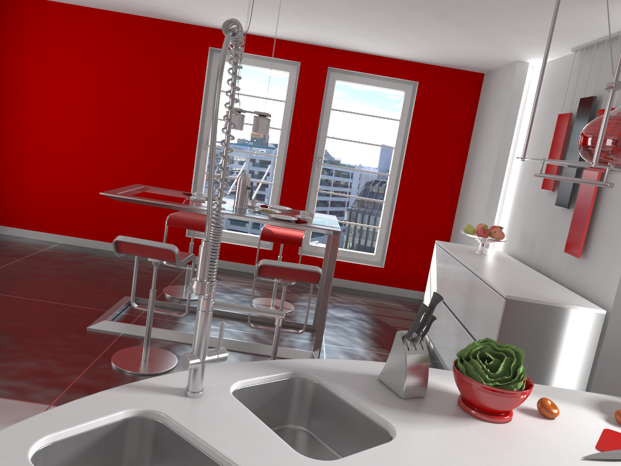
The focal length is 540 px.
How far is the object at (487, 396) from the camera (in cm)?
158.9
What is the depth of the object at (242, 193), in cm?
410.3
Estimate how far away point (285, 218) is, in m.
3.889
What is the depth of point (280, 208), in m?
4.399
